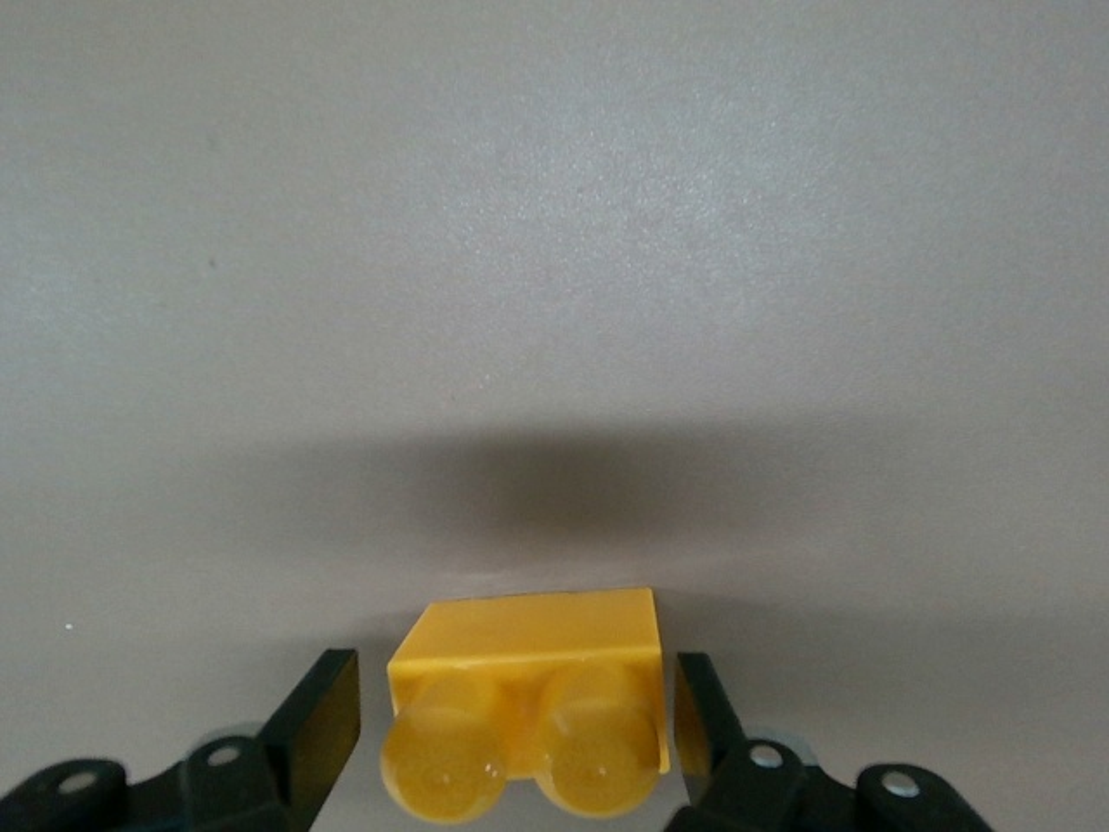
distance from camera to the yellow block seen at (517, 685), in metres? approx. 0.149 metres
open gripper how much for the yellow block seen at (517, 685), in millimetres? approx. 57 millimetres
